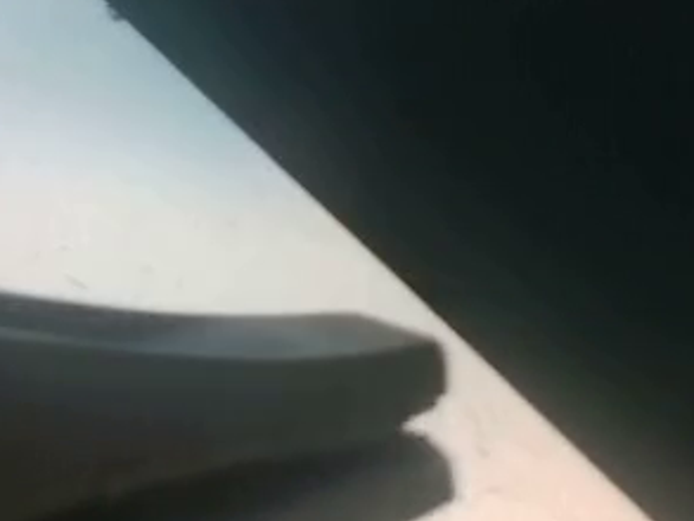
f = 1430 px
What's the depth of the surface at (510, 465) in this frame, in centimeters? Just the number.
17.9
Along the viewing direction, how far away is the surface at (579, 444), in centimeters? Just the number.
17.6
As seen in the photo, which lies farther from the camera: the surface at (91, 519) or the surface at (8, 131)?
surface at (8, 131)
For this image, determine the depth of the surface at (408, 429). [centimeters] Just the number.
17.1
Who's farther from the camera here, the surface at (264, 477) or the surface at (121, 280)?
surface at (121, 280)
